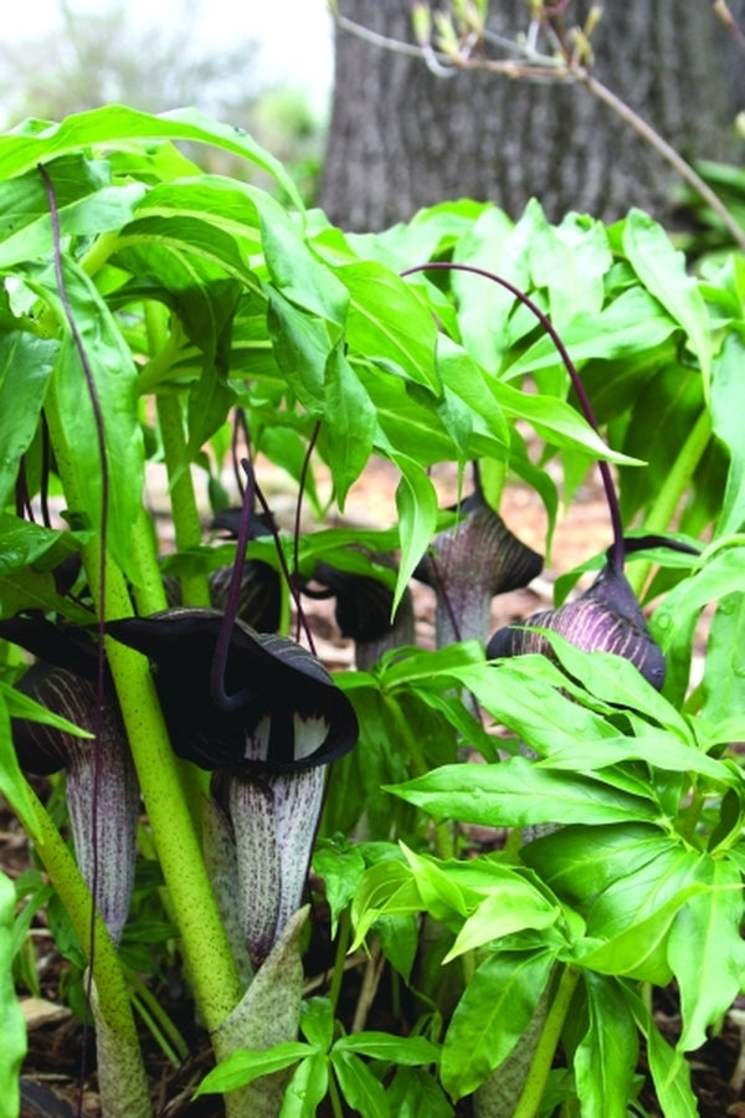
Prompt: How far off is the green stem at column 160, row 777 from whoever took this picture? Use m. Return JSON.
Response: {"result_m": 0.694}

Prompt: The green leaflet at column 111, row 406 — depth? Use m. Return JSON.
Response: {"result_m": 0.572}

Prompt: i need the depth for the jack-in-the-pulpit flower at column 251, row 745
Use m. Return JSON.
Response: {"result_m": 0.692}

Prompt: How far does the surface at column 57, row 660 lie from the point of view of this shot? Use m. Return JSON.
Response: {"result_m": 0.683}

